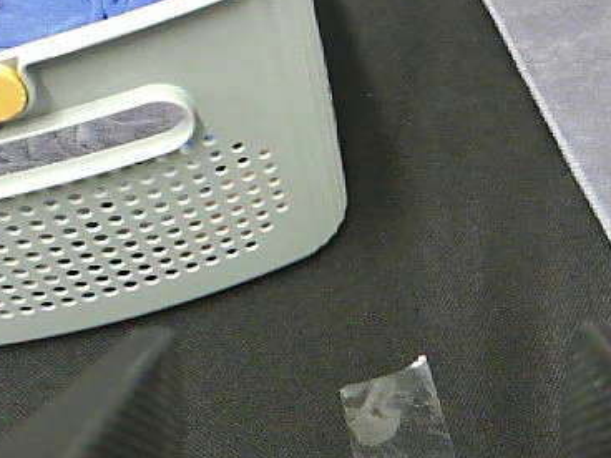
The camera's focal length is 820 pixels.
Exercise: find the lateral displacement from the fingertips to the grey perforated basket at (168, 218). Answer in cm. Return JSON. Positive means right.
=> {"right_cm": -9}
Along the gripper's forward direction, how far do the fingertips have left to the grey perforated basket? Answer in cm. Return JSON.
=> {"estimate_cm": 24}
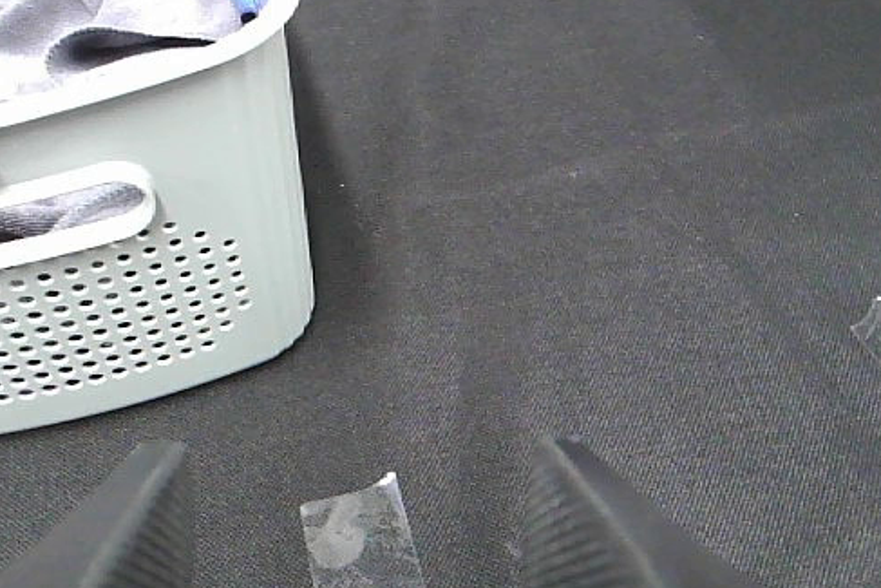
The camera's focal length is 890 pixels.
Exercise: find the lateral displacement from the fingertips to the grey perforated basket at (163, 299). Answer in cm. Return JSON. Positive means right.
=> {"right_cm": -8}
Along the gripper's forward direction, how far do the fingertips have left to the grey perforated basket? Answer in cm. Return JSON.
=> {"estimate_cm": 24}
